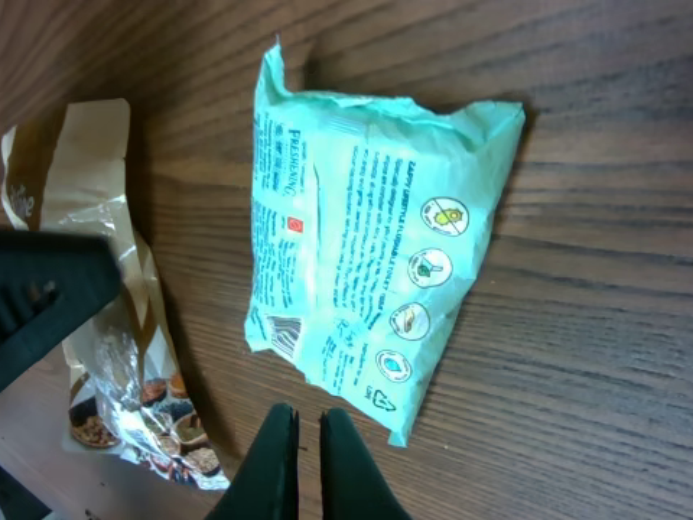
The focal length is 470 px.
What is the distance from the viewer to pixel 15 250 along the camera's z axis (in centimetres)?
11.8

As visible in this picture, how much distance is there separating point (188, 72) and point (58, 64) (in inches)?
4.13

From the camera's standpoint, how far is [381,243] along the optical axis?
13.6 centimetres

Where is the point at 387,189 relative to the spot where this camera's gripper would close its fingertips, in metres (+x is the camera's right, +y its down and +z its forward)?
(0.016, -0.053, 0.032)

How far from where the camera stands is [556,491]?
158 mm

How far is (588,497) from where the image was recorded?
0.501 ft

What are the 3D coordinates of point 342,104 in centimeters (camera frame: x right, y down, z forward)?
(-0.1, -4.2, 12.5)

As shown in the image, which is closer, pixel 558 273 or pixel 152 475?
pixel 558 273

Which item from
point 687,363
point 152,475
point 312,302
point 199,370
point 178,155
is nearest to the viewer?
point 687,363

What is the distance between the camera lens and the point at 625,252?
0.124m

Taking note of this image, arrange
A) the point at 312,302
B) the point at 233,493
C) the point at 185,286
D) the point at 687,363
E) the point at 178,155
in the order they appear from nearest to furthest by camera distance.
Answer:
the point at 233,493, the point at 687,363, the point at 312,302, the point at 178,155, the point at 185,286

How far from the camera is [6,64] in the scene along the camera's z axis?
271 mm

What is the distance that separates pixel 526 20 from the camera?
0.118m

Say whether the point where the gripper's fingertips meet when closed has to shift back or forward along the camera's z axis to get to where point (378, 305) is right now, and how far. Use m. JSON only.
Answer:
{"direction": "forward", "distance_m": 0.052}

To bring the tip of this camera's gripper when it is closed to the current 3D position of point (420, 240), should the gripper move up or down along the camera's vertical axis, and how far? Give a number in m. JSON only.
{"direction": "up", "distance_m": 0.040}

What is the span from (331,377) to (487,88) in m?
0.108

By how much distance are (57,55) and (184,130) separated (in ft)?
0.337

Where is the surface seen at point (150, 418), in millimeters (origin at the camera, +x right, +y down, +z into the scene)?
(-105, 85, 246)

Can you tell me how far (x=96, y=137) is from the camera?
0.213 meters

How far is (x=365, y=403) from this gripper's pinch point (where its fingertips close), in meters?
0.077

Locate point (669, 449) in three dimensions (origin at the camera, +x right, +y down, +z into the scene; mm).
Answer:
(90, 53, 134)

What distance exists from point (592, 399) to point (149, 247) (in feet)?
0.701

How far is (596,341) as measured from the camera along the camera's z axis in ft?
0.444

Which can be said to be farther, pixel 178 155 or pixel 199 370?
pixel 199 370

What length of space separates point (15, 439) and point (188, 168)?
574 mm

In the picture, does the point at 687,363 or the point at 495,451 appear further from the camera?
the point at 495,451

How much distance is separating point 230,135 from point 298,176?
6.6 centimetres
